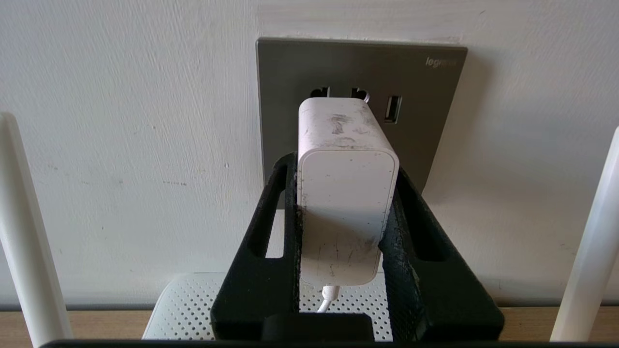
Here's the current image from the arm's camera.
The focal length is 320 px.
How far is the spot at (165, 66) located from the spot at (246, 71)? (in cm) 3.6 centimeters
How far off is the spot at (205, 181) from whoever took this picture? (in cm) 17.3 centimeters
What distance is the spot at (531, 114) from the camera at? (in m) 0.159 meters
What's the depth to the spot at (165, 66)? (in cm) 14.1 centimeters
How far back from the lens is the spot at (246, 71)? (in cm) 14.2 centimeters
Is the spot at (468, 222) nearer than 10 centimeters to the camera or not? Nope
